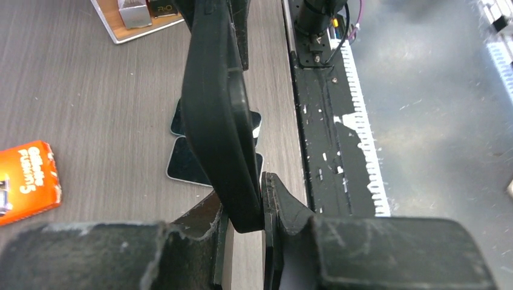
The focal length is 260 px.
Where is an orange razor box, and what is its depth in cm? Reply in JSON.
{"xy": [29, 177], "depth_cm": 36.5}
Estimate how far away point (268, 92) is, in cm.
48.5
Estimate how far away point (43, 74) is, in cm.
44.2
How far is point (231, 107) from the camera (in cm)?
6.4
